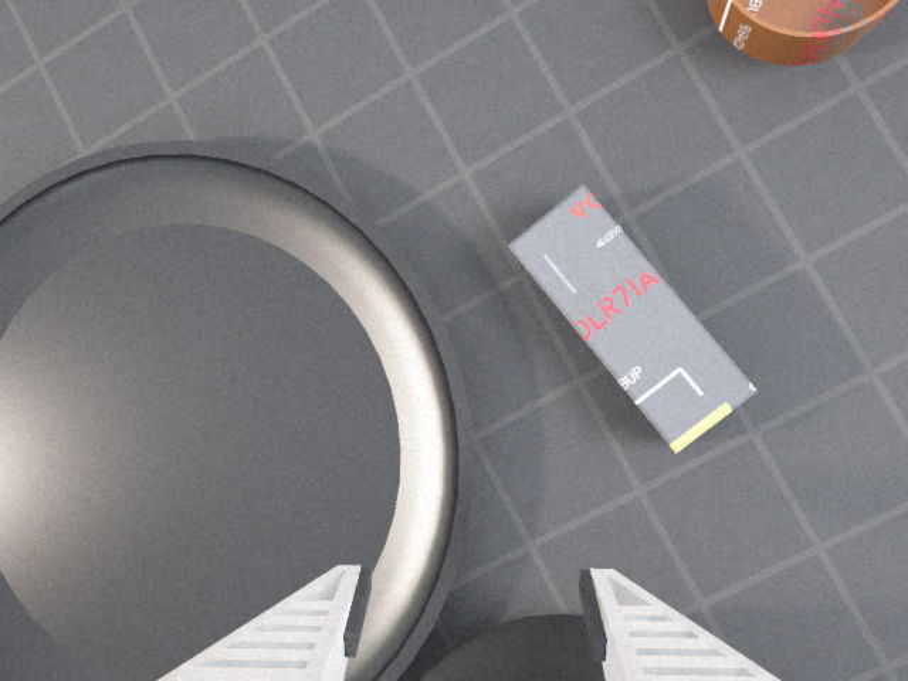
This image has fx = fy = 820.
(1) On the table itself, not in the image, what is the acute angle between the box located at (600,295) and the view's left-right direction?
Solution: 52 degrees
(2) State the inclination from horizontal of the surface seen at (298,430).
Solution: 0 degrees
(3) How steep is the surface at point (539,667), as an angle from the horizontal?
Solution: 90 degrees
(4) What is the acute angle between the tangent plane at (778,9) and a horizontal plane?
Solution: 0 degrees
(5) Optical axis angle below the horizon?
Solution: 79 degrees
